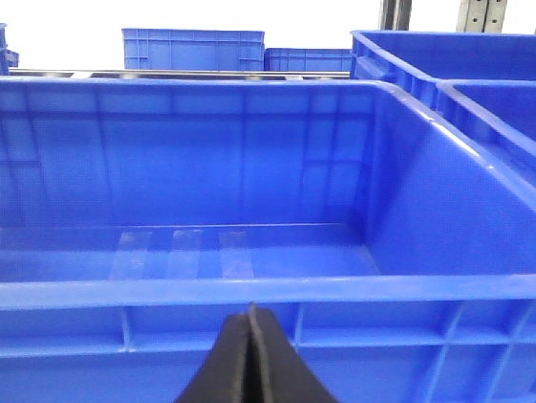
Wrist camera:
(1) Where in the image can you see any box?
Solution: (225, 290)
